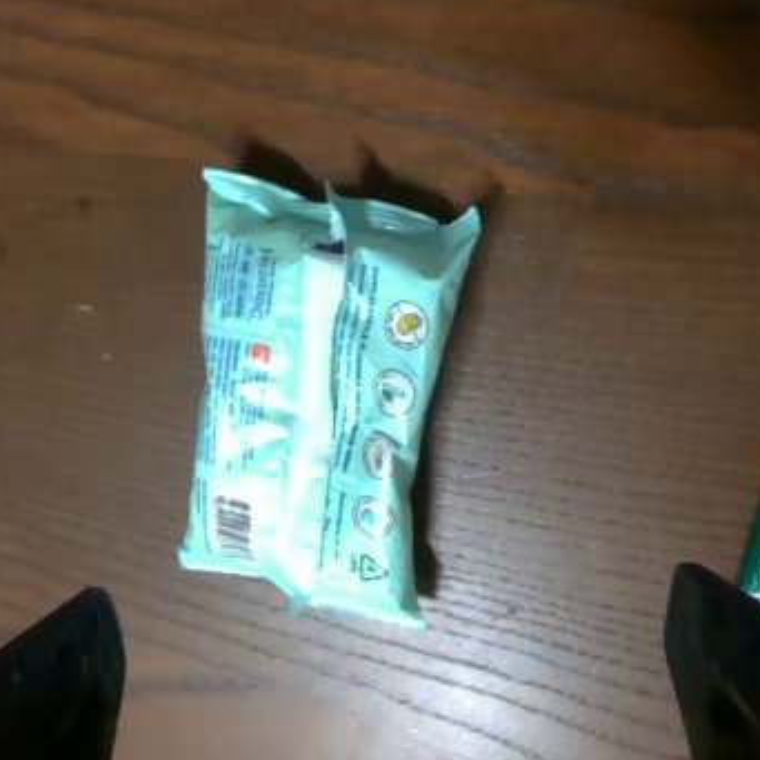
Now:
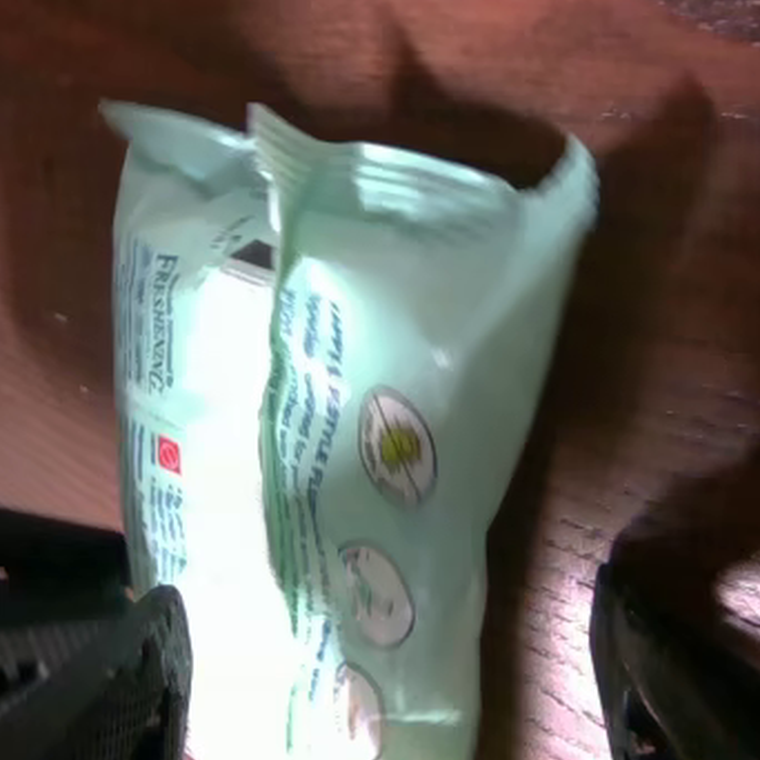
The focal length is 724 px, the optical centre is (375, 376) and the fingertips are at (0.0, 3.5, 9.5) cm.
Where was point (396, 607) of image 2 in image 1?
[406, 394]
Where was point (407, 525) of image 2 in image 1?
[411, 358]
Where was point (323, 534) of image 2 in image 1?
[362, 374]
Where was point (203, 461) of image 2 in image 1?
[281, 360]
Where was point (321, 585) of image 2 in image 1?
[355, 404]
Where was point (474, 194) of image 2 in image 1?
[423, 223]
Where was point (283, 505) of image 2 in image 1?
[337, 366]
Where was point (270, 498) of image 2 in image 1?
[333, 365]
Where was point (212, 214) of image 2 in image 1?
[287, 229]
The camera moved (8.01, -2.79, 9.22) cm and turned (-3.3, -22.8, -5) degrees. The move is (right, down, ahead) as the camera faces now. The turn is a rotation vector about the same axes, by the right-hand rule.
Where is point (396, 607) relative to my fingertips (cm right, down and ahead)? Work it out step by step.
In image 1: (406, 394)
Lens distortion: small
Corrected for the turn = (406, 394) rotated by (3.3, 22.8, 5) degrees = (716, 368)
Parallax in x = 716 - 396 = 320 px
Pixels from centre = 716 - 375 = 341 px
Depth = (focal length * move right - pixels from centre * move ahead) / parallax = (724 * 8.01 - 341 * 9.22) / 320 = (5799.24 - 3144.02) / 320 = 2655.22 / 320 = 8.3 cm
Right of the camera = (x - centre x) * depth / focal length = (396 - 375) * 8.3 / 724 = 0.2 cm
Down from the camera = (y - centre y) * depth / focal length = (607 - 376) * 8.3 / 724 = 2.6 cm
Offset = (right, down, depth) - fingertips = (0.2, 2.6, 8.3) - (0.0, 3.5, 9.5) = (0.2, -0.9, -1.2) cm
Would the fingertips close on that exact spot? maybe
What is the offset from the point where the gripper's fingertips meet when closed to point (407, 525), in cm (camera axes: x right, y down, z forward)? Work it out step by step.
In image 1: (411, 358)
Lens distortion: small
Corrected for the turn = (411, 358) rotated by (3.3, 22.8, 5) degrees = (727, 329)
Parallax in x = 727 - 407 = 320 px
Pixels from centre = 727 - 375 = 352 px
Depth = (focal length * move right - pixels from centre * move ahead) / parallax = (724 * 8.01 - 352 * 9.22) / 320 = (5799.24 - 3245.44) / 320 = 2553.8 / 320 = 8.0 cm
Right of the camera = (x - centre x) * depth / focal length = (407 - 375) * 8.0 / 724 = 0.4 cm
Down from the camera = (y - centre y) * depth / focal length = (525 - 376) * 8.0 / 724 = 1.6 cm
Offset = (right, down, depth) - fingertips = (0.4, 1.6, 8.0) - (0.0, 3.5, 9.5) = (0.4, -1.9, -1.5) cm
Would the fingertips close on that exact spot? no
